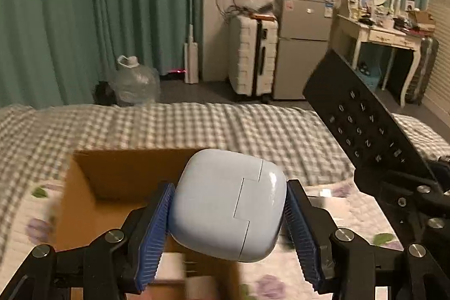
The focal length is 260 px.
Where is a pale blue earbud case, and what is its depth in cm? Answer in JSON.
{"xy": [228, 205], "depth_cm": 10.1}
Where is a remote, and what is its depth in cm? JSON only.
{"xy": [364, 119], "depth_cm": 14.1}
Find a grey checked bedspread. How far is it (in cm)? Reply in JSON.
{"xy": [196, 127], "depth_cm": 48.4}
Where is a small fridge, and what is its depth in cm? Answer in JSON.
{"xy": [301, 43], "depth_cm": 174.9}
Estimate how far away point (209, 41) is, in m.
2.084
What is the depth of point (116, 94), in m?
1.520
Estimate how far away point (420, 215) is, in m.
0.088
